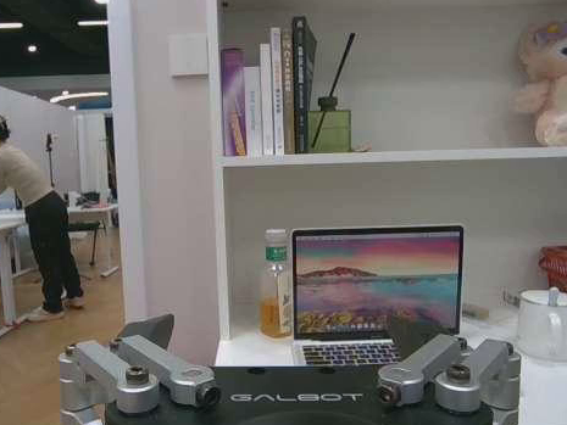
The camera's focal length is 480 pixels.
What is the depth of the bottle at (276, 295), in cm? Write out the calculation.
Physical span: about 20.2 cm
Edges: (276, 229), (276, 336)
Apparent span = 336 - 229 = 107 px
Depth = focal length * physical span / apparent span = 480 * 20.2 / 107 = 90.6 cm
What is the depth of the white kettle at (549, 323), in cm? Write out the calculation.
Physical span: about 11.3 cm
Edges: (549, 290), (549, 359)
Apparent span = 359 - 290 = 69 px
Depth = focal length * physical span / apparent span = 480 * 11.3 / 69 = 78.6 cm
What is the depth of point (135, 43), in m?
1.09
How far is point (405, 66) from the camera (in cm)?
108.4
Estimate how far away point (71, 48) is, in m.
6.02
